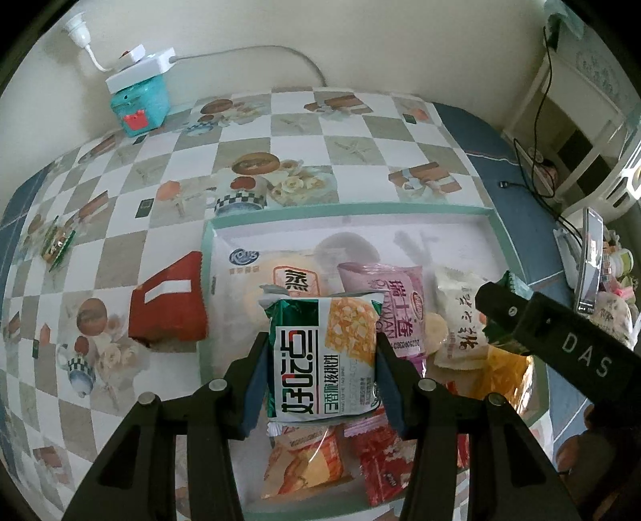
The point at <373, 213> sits 20.7 cm from the camera.
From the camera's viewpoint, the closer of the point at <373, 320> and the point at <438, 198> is the point at <373, 320>.
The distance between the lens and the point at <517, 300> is 9.4 cm.
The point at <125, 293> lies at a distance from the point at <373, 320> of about 21.5 cm.
